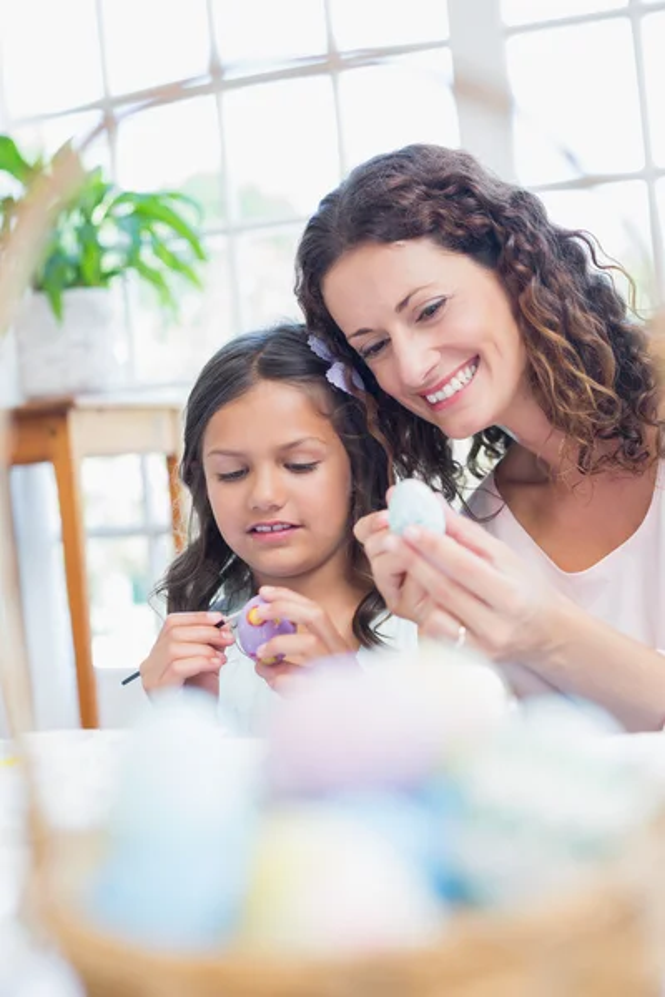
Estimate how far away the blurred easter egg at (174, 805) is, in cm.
38.4
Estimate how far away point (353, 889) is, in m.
0.349
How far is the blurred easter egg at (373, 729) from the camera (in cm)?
44.0
